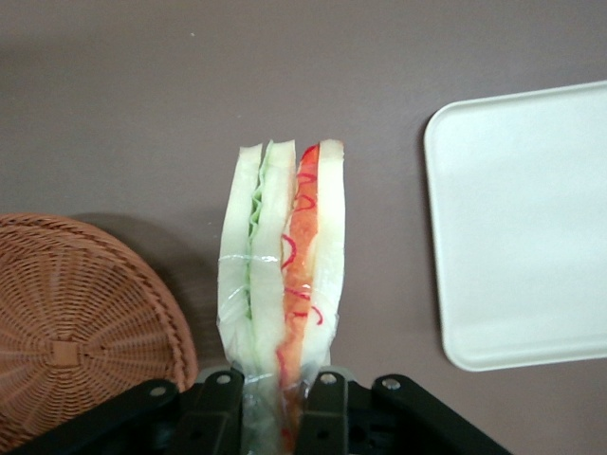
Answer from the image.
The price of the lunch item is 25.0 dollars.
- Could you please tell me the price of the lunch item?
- The lunch item costs 25.0 dollars.
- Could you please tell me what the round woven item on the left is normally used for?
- It is normally used for holding or serving things such as bread or fruit.
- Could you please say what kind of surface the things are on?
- A plain grey-brown surface
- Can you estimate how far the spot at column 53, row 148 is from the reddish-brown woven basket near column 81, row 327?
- 18.3cm
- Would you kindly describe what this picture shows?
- A black gripper is at a wrapped sandwich, with a round woven basket on the left and a pale rectangular tray on the right.
